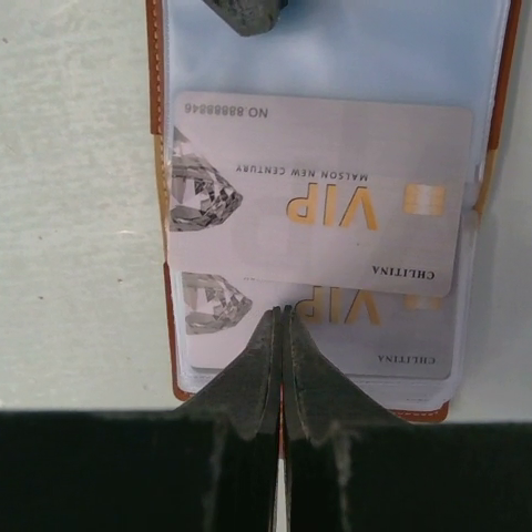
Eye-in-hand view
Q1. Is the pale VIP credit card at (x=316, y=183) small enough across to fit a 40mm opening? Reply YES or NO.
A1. NO.

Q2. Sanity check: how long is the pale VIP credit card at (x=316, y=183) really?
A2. 87mm.

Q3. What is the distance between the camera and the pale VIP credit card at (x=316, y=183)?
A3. 141mm.

